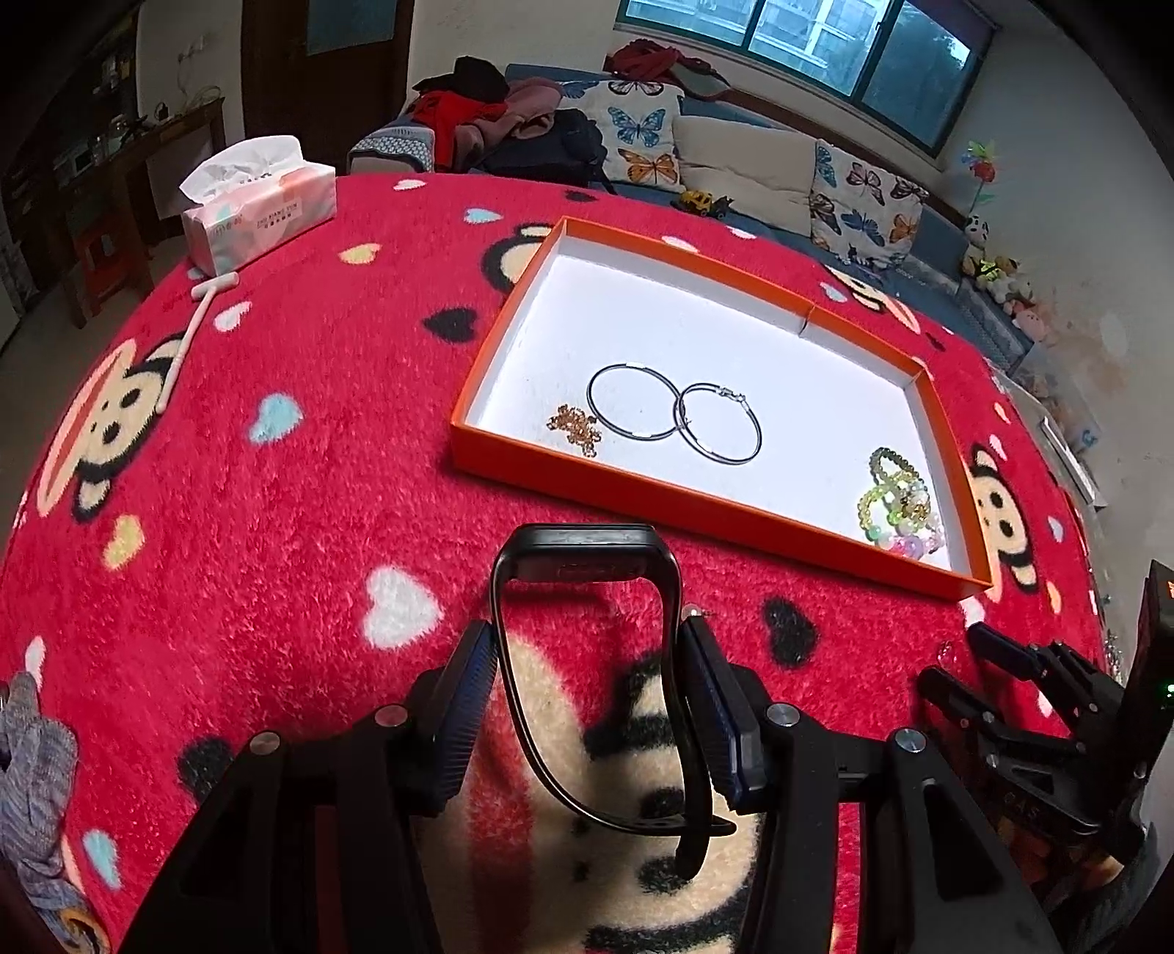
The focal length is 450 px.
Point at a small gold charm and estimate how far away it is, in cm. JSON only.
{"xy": [577, 422], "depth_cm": 20.2}
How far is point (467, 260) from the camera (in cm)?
26.2
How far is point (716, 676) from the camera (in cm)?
8.9
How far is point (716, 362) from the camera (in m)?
0.25
